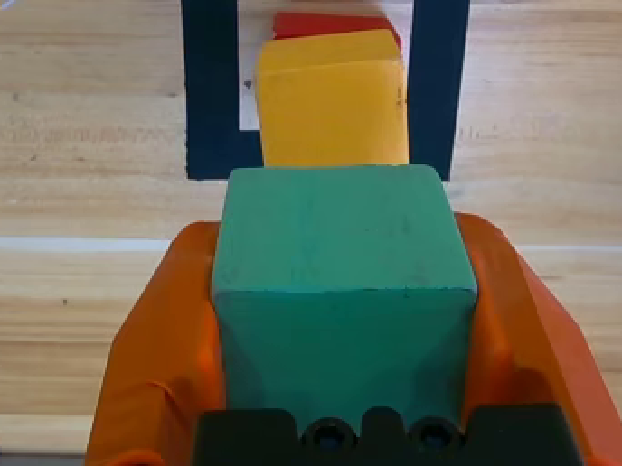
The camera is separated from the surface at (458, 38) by 254 mm.
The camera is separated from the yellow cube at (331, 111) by 183 mm.
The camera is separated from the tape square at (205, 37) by 252 mm.
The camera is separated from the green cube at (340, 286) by 108 mm.
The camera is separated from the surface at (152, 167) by 274 mm.
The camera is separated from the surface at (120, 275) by 295 mm.
